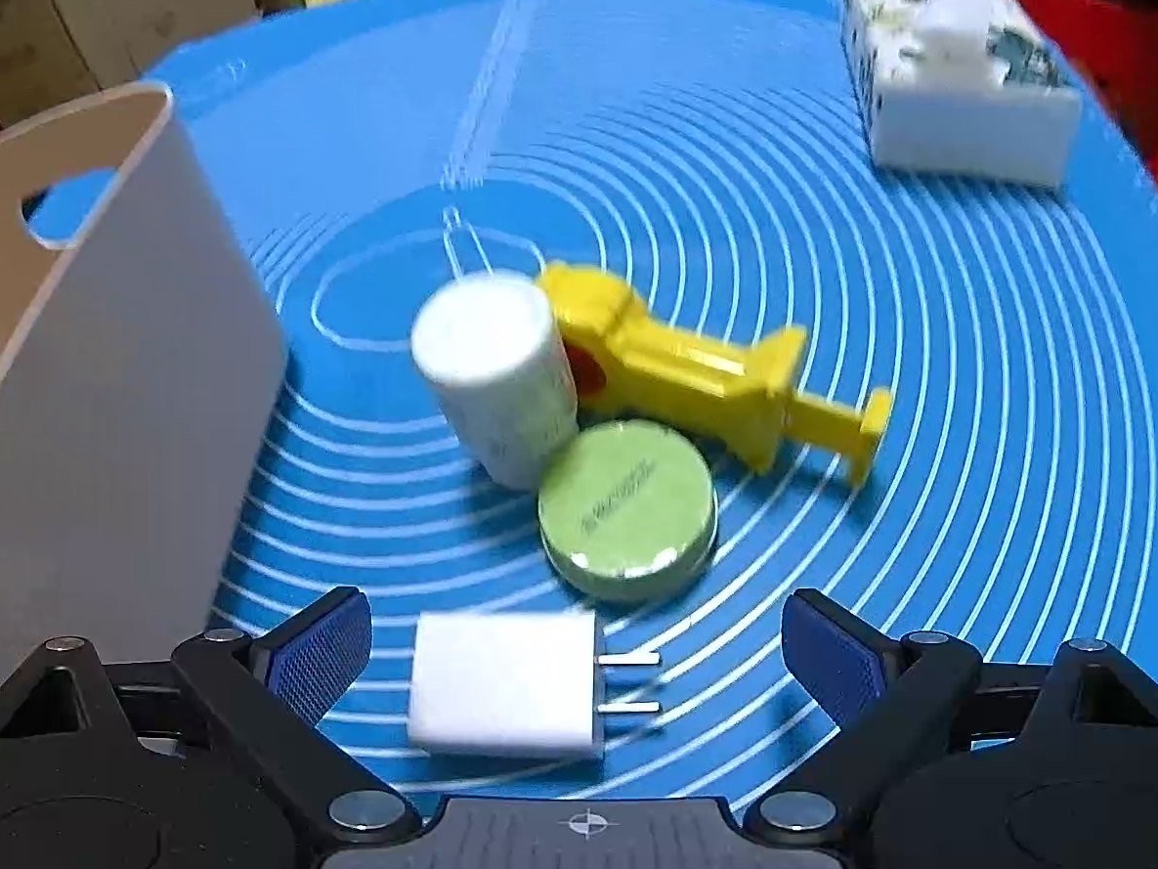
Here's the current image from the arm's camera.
Query: Along whichever side is longest, how long is the white bottle, in inches? Just the number.
Result: 2.2
Query: Can you estimate how wide the white bottle actually is, in inches? Just the number.
Result: 1.4
Query: How far back from the lens is the blue mat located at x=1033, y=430, in inches? Just the number.
Result: 8.1
Query: Roughly how far is the white bottle located at x=498, y=373 from the white charger located at x=506, y=689 in the actual scene, in inches? Just the number.
Result: 2.9
